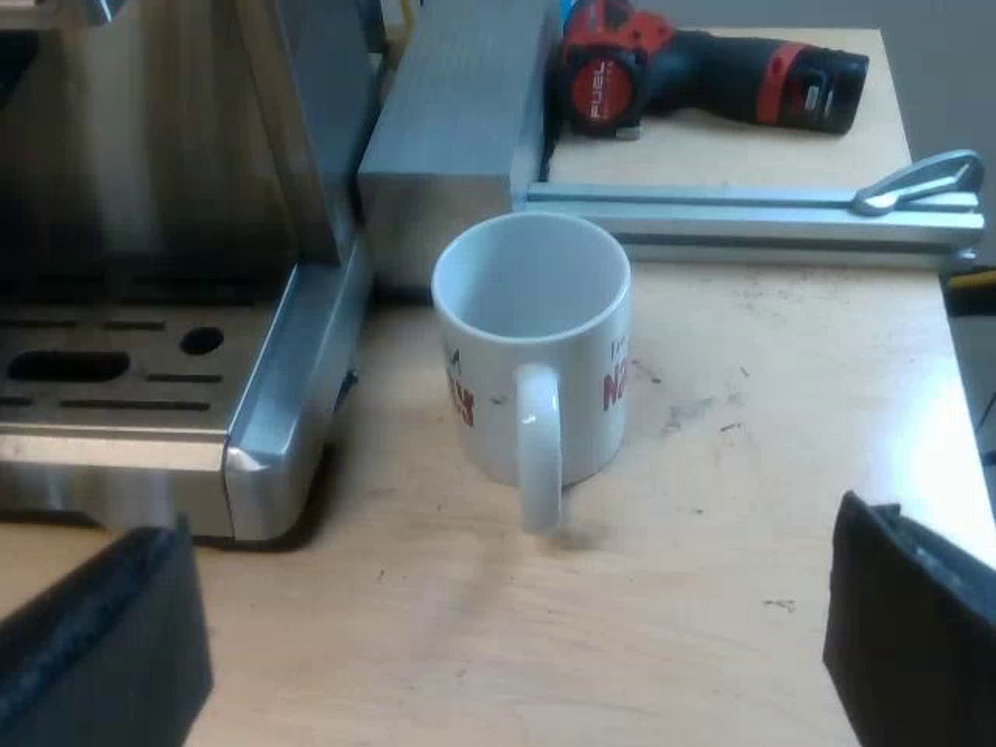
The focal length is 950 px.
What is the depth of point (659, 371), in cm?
47.3
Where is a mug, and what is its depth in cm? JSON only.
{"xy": [533, 350], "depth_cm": 36.3}
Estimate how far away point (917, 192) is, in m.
0.497
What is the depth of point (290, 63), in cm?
39.4
